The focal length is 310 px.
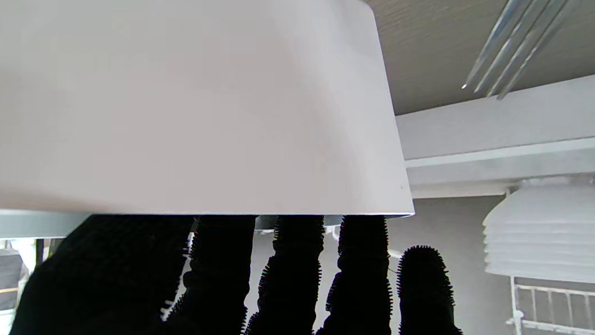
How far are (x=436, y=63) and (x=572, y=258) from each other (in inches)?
7.45

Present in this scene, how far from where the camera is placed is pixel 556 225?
27.5 cm

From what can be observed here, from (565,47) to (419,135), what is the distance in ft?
0.477

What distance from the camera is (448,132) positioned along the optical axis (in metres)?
0.351

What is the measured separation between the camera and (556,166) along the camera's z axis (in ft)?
0.948

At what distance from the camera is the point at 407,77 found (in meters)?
0.288

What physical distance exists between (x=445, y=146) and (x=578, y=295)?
164 millimetres

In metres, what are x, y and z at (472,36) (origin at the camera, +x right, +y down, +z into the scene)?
(0.120, -0.090, 0.228)

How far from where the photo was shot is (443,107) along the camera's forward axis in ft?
1.182

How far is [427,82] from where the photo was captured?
0.300 m

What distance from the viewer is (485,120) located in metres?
0.333

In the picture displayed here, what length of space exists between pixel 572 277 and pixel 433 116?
0.624 feet

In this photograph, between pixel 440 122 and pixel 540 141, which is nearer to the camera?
pixel 540 141

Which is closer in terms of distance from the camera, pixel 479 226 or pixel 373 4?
pixel 373 4

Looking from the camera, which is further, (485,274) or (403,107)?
(403,107)

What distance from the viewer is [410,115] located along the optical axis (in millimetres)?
381

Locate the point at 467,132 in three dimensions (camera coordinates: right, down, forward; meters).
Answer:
(0.175, -0.036, 0.341)

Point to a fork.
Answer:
[525, 20]
